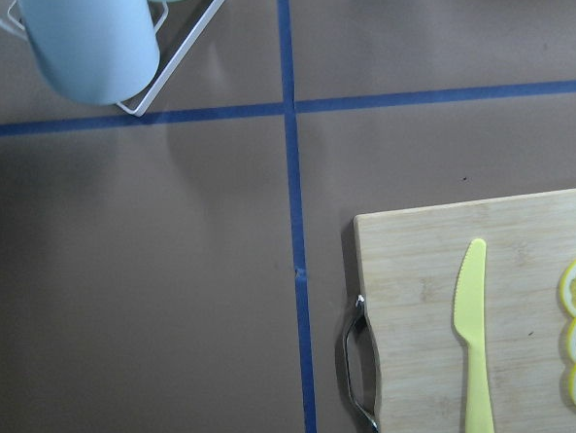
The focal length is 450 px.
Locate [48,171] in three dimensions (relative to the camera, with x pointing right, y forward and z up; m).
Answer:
(-0.189, 0.352, 0.035)

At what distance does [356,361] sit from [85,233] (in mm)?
236

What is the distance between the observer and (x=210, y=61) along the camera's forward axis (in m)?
0.353

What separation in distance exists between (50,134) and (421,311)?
317mm

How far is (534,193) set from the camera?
354 mm

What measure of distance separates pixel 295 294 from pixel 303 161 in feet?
0.343

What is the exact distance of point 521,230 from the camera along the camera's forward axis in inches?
13.39

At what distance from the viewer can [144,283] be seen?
0.353 m

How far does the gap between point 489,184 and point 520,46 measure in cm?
11.0

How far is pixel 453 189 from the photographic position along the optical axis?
354mm

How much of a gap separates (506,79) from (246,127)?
0.206m

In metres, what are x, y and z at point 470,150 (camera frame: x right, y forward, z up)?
(0.142, 0.354, 0.051)

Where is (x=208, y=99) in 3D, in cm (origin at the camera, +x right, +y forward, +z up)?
(-6.2, 35.3, 9.1)

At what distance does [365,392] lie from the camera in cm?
35.7

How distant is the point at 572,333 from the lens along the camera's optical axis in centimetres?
34.0

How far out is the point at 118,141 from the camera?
0.353m

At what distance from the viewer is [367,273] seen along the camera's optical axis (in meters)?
0.340

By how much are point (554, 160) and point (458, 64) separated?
0.105 metres
